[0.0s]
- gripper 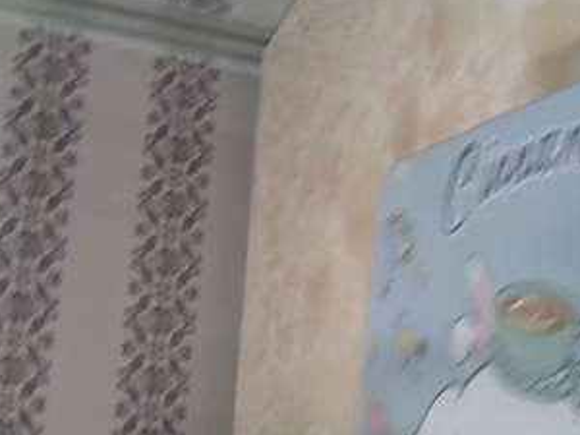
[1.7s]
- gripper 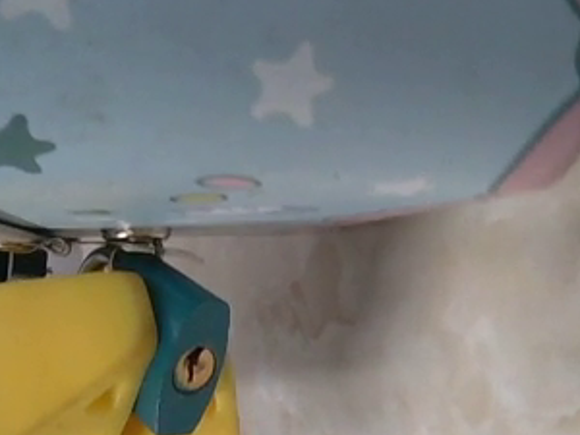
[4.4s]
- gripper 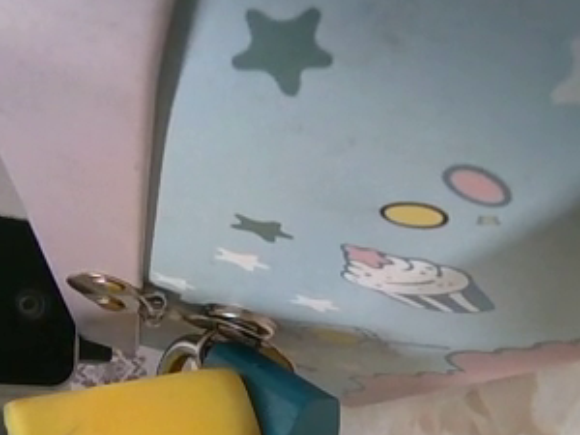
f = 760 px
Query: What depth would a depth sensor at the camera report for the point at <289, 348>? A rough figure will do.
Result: approx. 13 cm
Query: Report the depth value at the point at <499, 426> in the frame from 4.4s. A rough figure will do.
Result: approx. 22 cm
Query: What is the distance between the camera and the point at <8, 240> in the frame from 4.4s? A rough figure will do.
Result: approx. 19 cm
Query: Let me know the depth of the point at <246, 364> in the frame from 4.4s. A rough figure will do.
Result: approx. 12 cm
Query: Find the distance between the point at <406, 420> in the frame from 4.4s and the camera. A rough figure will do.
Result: approx. 28 cm
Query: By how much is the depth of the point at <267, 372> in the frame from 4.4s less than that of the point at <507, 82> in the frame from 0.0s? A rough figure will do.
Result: 21 cm
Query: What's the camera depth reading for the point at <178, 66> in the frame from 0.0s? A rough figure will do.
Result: approx. 83 cm
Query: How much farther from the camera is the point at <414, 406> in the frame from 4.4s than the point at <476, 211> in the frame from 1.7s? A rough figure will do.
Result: 12 cm
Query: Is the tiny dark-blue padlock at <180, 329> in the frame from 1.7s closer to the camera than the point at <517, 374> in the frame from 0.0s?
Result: yes
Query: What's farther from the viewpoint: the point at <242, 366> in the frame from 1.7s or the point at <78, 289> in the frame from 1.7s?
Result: the point at <242, 366> in the frame from 1.7s
